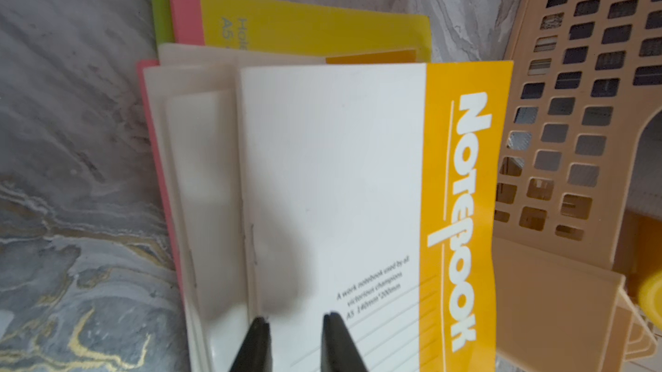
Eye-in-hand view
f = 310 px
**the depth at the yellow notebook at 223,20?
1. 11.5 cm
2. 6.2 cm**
1

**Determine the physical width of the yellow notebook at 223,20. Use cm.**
2.0 cm.

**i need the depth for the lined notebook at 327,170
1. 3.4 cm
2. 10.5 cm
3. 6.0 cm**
2

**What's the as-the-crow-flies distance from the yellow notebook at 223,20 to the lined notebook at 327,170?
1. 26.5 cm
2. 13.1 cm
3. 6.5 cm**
3

